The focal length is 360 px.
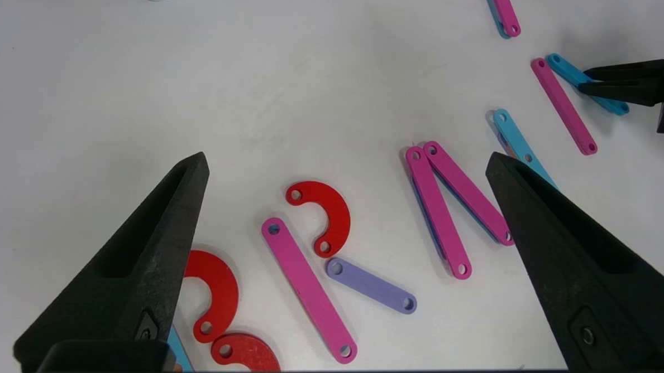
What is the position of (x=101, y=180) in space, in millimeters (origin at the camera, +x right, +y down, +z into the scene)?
(-180, -5, 274)

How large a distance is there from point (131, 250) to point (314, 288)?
0.725 feet

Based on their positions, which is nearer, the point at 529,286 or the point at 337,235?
the point at 337,235

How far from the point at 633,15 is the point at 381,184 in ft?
1.515

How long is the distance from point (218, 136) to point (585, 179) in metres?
0.394

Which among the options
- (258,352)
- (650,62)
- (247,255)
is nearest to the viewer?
(258,352)

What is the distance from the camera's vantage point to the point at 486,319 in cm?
33.6

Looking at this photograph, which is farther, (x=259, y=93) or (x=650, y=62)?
(x=650, y=62)

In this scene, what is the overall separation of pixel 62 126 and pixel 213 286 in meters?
0.175

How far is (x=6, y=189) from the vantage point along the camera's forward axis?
25.6cm

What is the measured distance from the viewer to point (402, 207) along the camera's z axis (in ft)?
1.111

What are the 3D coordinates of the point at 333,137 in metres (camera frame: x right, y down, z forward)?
(0.001, -0.045, 0.336)

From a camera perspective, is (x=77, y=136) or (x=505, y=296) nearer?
(x=77, y=136)

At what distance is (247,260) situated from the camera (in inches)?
11.43

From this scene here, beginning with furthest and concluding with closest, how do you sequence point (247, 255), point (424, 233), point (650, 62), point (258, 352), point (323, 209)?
point (650, 62)
point (424, 233)
point (323, 209)
point (247, 255)
point (258, 352)

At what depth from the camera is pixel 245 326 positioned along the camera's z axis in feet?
0.916

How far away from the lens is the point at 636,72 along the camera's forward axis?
1.326 feet

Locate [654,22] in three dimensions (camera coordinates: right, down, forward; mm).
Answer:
(447, -227, 505)

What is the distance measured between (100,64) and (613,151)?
545mm

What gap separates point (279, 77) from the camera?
0.335 meters

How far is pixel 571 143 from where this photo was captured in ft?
1.354

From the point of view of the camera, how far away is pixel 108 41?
299 mm

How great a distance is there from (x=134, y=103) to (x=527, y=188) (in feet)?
0.986
